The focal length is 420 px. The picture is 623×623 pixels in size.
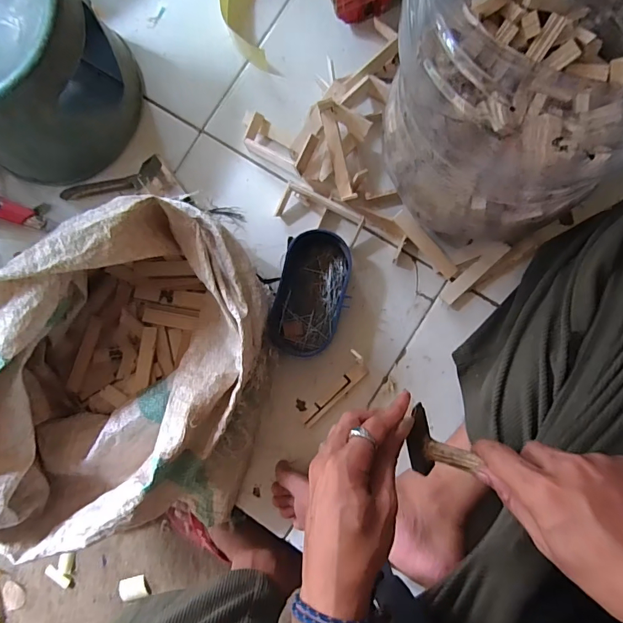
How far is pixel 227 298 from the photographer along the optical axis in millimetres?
435

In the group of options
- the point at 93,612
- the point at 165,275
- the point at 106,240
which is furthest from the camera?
the point at 93,612

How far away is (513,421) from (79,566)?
0.70m

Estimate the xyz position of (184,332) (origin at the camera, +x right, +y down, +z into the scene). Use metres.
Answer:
(-0.167, 0.028, 0.556)

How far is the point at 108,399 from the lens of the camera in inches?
21.60

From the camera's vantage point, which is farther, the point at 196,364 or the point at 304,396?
the point at 304,396

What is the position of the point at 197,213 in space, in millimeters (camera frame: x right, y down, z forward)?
(-127, -108, 472)

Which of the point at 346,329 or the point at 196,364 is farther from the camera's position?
the point at 346,329

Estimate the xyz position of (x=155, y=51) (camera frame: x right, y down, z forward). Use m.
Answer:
(-0.226, -0.377, 0.618)

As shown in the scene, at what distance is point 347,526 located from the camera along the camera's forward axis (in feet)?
0.94

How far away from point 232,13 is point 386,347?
0.51 m

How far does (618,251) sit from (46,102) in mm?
638

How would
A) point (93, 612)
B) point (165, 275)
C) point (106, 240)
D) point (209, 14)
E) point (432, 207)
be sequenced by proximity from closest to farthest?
point (106, 240)
point (432, 207)
point (165, 275)
point (209, 14)
point (93, 612)

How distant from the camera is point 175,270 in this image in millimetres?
564

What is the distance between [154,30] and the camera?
0.62 metres

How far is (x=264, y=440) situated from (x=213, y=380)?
0.478 ft

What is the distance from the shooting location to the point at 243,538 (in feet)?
1.84

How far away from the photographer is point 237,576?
0.50 metres

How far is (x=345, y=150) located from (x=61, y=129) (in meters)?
0.35

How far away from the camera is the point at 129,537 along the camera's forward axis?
682 millimetres

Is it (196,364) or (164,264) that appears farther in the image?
(164,264)

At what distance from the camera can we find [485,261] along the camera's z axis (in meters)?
0.53

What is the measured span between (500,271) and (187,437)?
0.42m
